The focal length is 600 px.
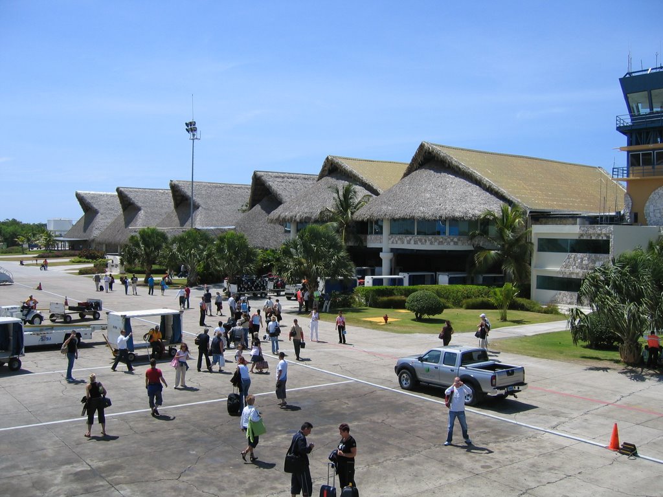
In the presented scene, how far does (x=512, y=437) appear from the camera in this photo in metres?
14.0

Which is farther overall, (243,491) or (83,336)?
(83,336)

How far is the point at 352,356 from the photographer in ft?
77.3

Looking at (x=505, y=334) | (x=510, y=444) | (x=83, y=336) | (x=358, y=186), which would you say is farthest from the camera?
(x=358, y=186)

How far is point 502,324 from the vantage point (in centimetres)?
3250

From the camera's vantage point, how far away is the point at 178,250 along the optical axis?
50.8 meters

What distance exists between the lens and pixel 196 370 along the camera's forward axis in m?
20.5

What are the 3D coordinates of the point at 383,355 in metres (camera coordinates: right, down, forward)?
(2.07, 4.26, 24.02)

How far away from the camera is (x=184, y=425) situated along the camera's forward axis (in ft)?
47.3

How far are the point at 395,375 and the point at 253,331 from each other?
782cm

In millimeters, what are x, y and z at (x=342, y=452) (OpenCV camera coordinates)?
(184, 3310, 9789)

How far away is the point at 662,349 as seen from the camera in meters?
22.1

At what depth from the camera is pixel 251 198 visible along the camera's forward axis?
2721 inches

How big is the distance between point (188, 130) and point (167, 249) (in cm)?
2423

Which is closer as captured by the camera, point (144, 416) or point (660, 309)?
point (144, 416)

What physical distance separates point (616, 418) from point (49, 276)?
58.9 m

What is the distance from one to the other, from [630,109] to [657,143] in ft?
11.1

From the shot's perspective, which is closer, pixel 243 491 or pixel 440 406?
pixel 243 491

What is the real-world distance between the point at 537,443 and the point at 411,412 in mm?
3423

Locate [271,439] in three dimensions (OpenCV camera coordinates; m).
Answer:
(-1.34, 4.28, 13.55)

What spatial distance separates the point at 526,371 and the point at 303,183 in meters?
51.1

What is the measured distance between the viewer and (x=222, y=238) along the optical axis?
47875 millimetres

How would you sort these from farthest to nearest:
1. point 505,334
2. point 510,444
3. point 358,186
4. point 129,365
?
1. point 358,186
2. point 505,334
3. point 129,365
4. point 510,444
